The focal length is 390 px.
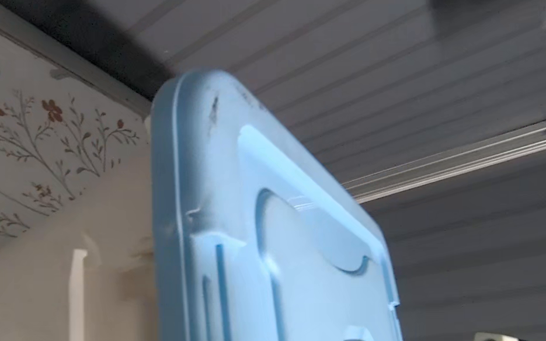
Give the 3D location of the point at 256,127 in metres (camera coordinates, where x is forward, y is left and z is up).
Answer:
(0.181, 0.009, 0.017)

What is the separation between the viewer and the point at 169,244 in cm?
12.9

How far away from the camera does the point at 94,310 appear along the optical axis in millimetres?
154

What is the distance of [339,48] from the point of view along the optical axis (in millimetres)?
474

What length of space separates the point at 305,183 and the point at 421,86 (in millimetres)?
396

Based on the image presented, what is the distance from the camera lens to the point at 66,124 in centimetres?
30.8

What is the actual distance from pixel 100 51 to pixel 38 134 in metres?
0.14

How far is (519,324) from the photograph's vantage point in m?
0.71

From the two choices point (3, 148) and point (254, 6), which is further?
point (254, 6)

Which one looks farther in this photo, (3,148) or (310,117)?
(310,117)

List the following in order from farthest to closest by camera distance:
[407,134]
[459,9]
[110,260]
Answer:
[407,134], [459,9], [110,260]

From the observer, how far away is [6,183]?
0.786 feet

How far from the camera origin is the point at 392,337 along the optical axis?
1.112 ft

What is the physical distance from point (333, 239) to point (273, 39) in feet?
0.78

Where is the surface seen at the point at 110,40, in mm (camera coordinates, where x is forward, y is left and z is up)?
(377, 158, 116)

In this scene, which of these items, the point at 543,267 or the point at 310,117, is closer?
the point at 310,117

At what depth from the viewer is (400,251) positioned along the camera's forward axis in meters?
0.82

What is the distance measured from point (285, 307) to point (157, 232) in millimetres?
67

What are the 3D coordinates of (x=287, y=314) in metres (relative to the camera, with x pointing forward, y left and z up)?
(0.167, -0.006, -0.058)

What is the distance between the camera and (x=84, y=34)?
14.22 inches

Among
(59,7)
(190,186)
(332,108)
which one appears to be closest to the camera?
(190,186)

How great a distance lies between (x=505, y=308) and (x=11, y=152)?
770 mm

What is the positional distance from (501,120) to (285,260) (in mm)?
650
